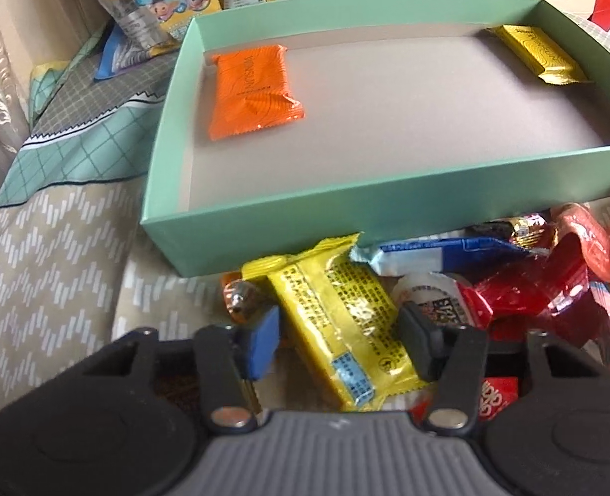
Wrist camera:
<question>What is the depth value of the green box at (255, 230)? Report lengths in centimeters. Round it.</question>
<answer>18 centimeters</answer>
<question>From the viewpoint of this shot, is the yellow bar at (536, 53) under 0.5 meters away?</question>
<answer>yes</answer>
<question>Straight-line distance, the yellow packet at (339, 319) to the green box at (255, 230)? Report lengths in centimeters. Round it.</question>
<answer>6 centimeters</answer>
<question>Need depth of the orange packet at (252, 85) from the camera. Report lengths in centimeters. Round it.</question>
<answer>27 centimeters</answer>
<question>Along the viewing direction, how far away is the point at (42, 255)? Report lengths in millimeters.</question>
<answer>245 millimeters</answer>
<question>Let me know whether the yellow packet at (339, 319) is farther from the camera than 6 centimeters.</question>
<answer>yes</answer>
